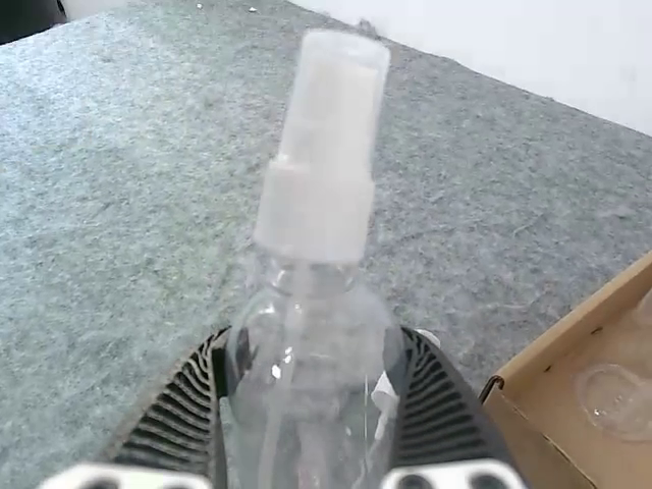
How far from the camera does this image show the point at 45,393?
233 mm

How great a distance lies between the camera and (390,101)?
0.42 metres

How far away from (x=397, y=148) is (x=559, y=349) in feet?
0.68

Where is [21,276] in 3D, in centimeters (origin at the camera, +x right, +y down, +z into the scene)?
(-19.4, 1.9, 28.5)

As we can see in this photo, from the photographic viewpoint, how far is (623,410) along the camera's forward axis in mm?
225

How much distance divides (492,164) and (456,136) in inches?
1.72

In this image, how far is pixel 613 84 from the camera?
382mm

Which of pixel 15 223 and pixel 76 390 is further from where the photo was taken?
pixel 15 223

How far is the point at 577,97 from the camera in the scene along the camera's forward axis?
1.335 feet

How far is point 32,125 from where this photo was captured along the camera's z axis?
395 millimetres

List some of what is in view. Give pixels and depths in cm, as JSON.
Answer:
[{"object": "bottle", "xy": [311, 378], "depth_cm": 11.2}]

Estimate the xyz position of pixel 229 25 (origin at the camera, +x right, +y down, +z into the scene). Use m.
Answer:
(-0.121, -0.251, 0.527)

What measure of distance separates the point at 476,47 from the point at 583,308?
1.074ft

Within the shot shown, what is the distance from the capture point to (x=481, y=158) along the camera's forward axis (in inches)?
14.28

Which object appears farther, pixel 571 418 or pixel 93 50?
pixel 93 50

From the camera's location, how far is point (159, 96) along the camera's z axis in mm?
426

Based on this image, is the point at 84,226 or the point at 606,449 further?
the point at 84,226

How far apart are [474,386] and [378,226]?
0.12 meters
